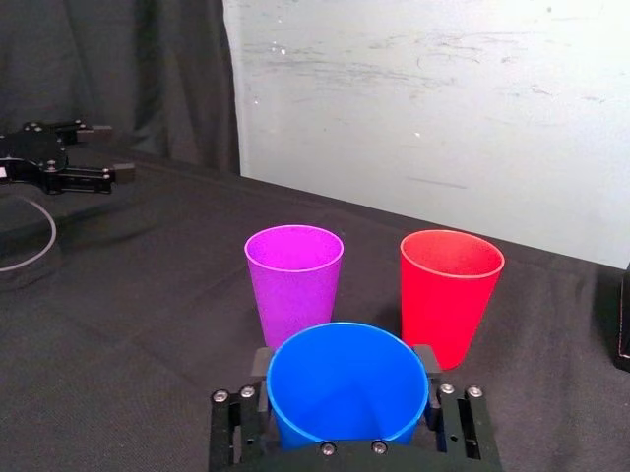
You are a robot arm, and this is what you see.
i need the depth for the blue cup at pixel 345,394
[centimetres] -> 18.5 centimetres
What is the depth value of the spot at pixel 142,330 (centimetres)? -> 29.6 centimetres
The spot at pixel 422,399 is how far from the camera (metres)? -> 0.149 metres
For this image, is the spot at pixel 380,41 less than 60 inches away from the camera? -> yes
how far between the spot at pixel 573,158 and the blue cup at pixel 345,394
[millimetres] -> 625 millimetres
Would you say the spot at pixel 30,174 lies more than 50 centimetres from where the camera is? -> no
